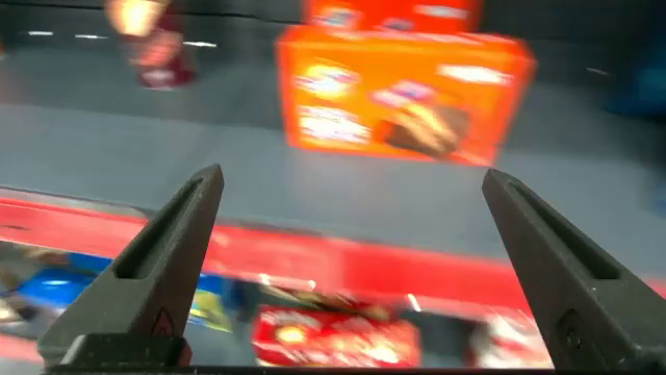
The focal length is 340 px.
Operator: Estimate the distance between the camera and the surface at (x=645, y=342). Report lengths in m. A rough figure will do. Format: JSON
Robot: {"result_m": 0.06}
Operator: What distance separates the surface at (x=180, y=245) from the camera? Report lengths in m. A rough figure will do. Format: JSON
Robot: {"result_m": 0.09}
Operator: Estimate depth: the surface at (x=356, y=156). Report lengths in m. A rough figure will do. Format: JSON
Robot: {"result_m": 0.33}
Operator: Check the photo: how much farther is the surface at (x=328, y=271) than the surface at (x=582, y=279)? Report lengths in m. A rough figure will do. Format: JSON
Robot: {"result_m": 0.18}
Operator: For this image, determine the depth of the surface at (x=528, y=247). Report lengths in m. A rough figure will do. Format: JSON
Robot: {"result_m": 0.10}
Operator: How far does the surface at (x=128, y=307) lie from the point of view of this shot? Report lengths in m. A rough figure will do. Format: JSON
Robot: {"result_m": 0.07}
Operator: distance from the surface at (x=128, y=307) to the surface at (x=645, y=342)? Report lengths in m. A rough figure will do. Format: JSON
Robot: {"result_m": 0.10}
